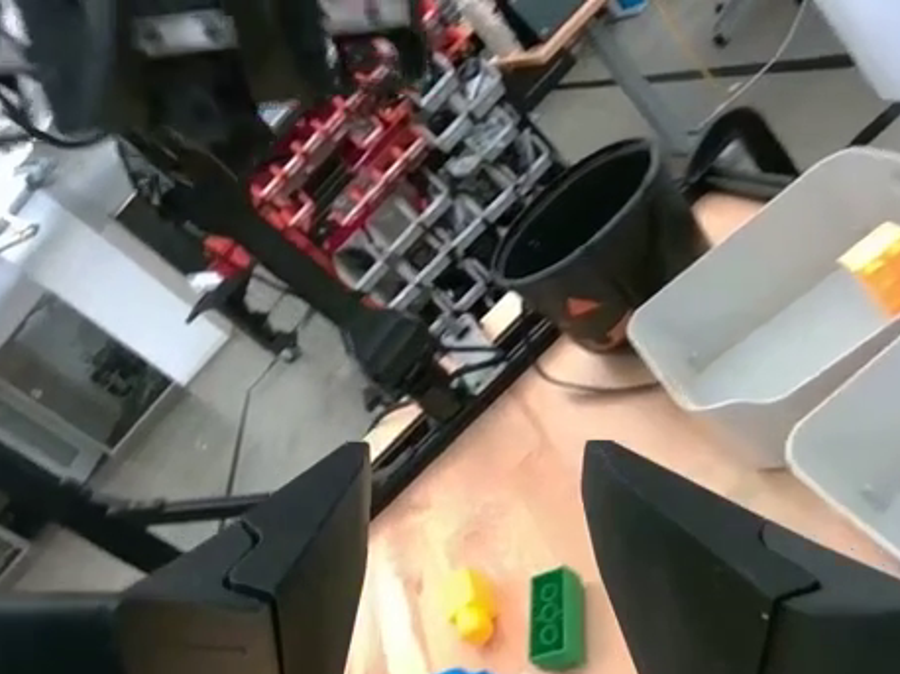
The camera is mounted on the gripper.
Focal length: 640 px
If we want the yellow block seen at (889, 264) and the green block seen at (557, 598) less likely to touch, which way should the green block seen at (557, 598) be nudged sideways in the picture, right or left?
Answer:
left
If the photo were flipped upside down, which of the green block seen at (557, 598) or the yellow block seen at (889, 264) would end up nearer the top edge?
Answer:
the green block
Relative to the yellow block seen at (889, 264), is a rightward gripper move in the camera view a move toward or away from it?
Answer:
toward
Is the statement 'the green block seen at (557, 598) is to the right of the gripper, as the camera sees it' false or true?
Answer:
true
